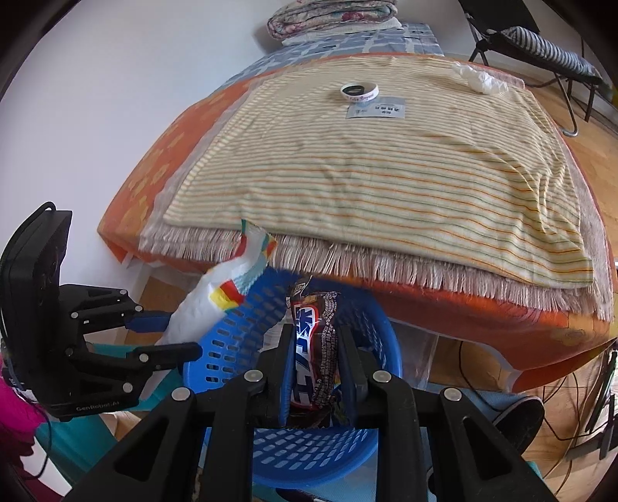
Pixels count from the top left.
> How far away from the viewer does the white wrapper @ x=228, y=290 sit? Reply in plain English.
The range from the camera to the white wrapper @ x=228, y=290 is 157 millimeters.
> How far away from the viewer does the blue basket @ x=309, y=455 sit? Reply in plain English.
The range from the camera to the blue basket @ x=309, y=455 is 230 millimeters.
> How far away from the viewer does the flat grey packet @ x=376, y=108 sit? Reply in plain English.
The range from the camera to the flat grey packet @ x=376, y=108 is 256 millimeters.
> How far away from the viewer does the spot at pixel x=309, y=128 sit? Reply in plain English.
The range from the camera to the spot at pixel x=309, y=128 is 275 millimeters.
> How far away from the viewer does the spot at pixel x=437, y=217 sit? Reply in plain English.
The range from the camera to the spot at pixel x=437, y=217 is 171 millimeters.
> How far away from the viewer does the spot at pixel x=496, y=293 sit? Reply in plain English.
The range from the camera to the spot at pixel x=496, y=293 is 137 millimeters.
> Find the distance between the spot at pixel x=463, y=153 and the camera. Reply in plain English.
The spot at pixel x=463, y=153 sits 185 millimeters from the camera.
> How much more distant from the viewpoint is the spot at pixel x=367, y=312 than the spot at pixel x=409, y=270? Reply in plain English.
Along the viewing axis, the spot at pixel x=367, y=312 lies beyond the spot at pixel x=409, y=270 by 53 millimeters.
